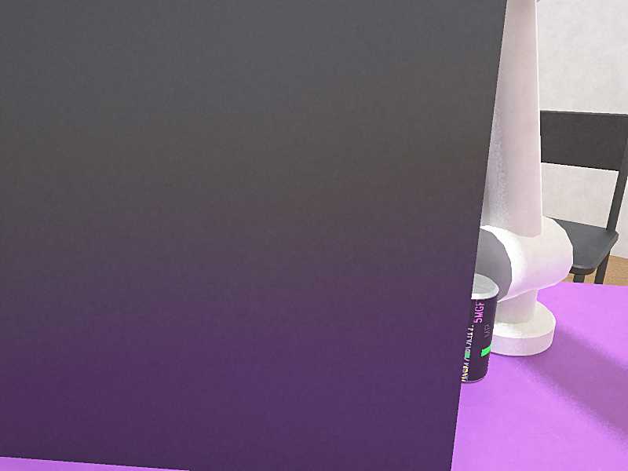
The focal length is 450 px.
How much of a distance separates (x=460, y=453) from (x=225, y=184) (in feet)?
1.16

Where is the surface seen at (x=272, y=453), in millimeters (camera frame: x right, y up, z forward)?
(-39, -203, 420)

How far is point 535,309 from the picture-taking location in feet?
2.12

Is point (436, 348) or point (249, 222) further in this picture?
point (436, 348)

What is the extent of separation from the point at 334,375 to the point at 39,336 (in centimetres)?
26.3

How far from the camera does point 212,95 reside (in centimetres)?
31.0

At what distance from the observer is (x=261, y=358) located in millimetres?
383

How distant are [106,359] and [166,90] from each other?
0.24m

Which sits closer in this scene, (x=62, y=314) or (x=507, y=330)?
(x=62, y=314)

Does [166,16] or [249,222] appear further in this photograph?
[249,222]

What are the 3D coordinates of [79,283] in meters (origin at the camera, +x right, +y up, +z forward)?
(-0.195, -0.040, 0.375)

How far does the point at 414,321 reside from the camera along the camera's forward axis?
14.00 inches

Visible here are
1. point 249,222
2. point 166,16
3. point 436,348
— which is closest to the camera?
point 166,16

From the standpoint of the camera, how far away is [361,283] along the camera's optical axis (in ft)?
1.14

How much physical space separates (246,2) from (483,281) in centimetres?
40.8

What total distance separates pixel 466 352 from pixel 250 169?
0.36m

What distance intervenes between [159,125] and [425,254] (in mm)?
214

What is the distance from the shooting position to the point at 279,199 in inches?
13.05

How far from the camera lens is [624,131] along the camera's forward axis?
1466mm

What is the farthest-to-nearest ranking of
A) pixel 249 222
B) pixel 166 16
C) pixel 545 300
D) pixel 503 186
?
pixel 545 300, pixel 503 186, pixel 249 222, pixel 166 16

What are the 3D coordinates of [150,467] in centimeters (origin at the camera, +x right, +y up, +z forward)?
(-16.1, -22.8, 44.2)

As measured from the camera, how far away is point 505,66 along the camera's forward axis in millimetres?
543

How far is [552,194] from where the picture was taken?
2.63 meters
